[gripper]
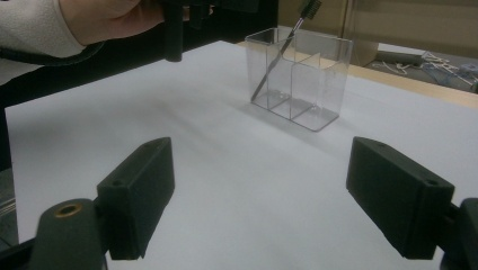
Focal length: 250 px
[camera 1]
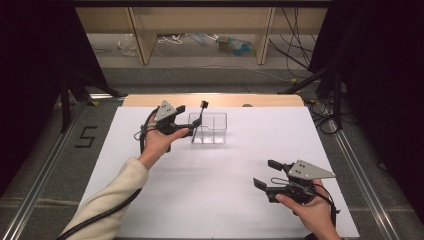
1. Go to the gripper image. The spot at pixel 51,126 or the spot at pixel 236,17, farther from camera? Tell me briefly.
The spot at pixel 236,17 is the more distant one.
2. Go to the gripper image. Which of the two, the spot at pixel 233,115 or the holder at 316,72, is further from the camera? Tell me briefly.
I think the spot at pixel 233,115.
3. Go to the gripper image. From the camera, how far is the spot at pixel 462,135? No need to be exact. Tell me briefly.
Estimated at 285 millimeters.
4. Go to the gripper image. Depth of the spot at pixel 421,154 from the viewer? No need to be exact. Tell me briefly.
Approximately 266 millimeters.
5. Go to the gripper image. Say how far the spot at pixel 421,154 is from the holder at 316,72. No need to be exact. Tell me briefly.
roughly 146 millimeters
